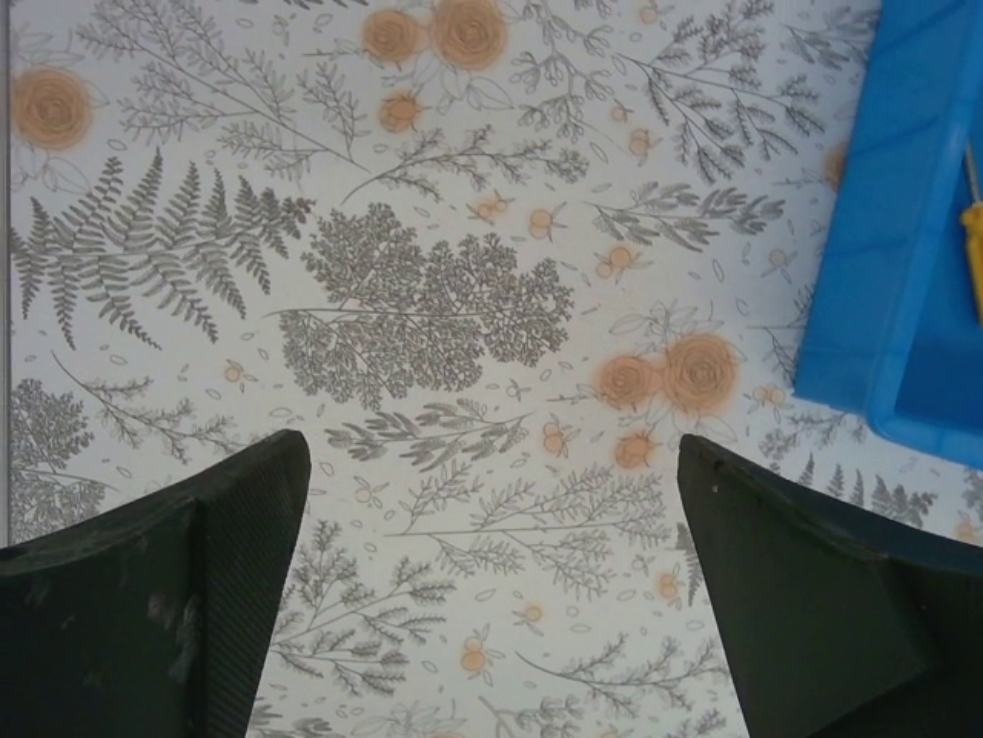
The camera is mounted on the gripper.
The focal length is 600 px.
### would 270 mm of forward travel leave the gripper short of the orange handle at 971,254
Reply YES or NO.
NO

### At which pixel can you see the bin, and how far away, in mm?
883,262, 281 mm

